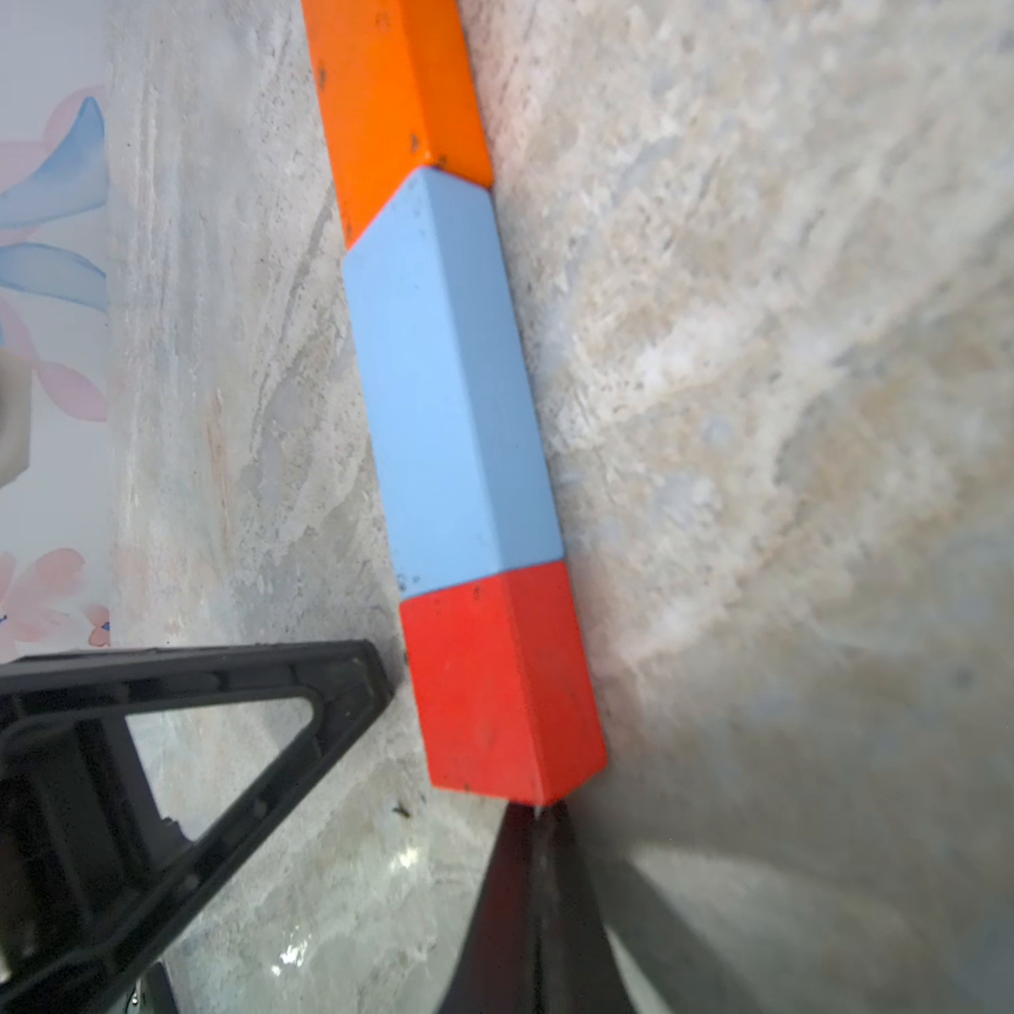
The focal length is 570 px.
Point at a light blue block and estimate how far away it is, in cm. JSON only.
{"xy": [463, 473], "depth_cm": 8.5}
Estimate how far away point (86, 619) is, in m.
0.436
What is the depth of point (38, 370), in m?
0.367
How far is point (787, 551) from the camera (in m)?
0.067
